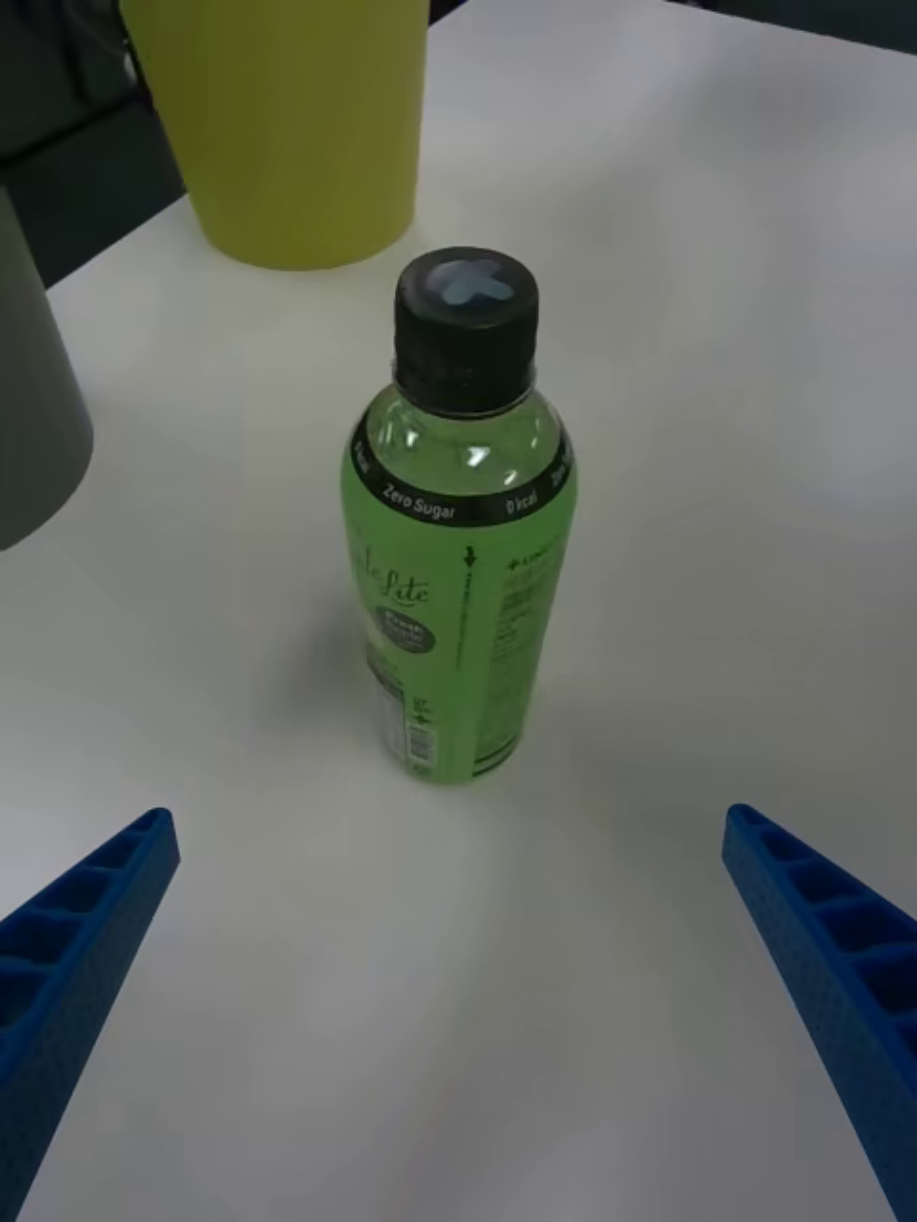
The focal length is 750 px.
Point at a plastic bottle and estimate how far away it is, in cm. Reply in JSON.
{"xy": [461, 552], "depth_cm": 18.2}
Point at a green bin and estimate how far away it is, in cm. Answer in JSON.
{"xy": [287, 125], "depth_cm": 43.0}
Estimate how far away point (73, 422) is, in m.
0.386
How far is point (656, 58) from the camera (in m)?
0.725
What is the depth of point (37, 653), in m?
0.338
